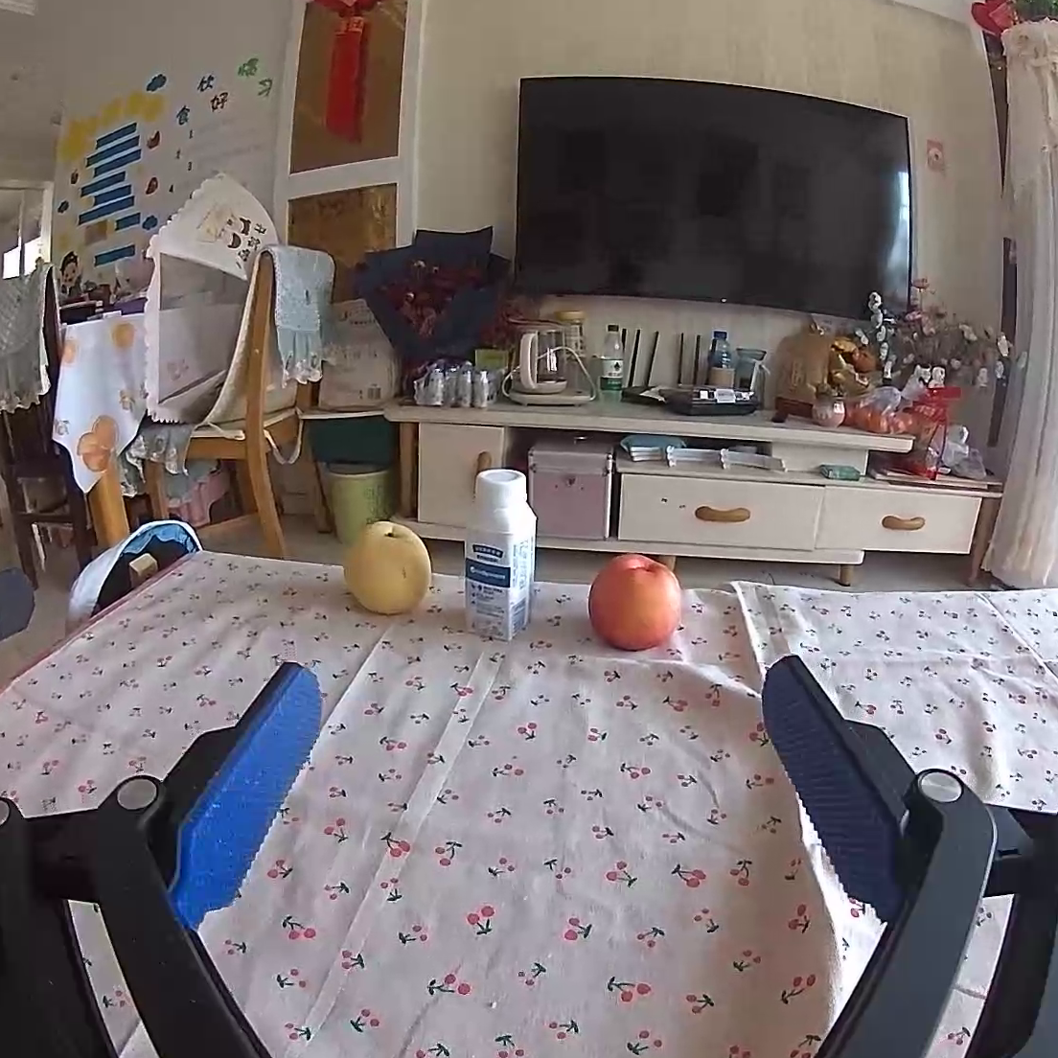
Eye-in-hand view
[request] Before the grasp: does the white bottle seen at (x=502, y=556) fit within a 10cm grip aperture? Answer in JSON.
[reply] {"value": true}
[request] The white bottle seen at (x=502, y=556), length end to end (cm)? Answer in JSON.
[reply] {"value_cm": 14.2}
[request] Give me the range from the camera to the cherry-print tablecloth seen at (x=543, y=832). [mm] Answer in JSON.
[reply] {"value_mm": 290}
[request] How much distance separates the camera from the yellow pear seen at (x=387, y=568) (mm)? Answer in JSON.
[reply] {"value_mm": 498}
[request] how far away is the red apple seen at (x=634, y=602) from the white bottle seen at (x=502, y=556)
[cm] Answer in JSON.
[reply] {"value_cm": 11.0}
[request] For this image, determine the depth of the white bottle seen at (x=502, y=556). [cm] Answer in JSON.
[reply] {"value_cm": 46.1}
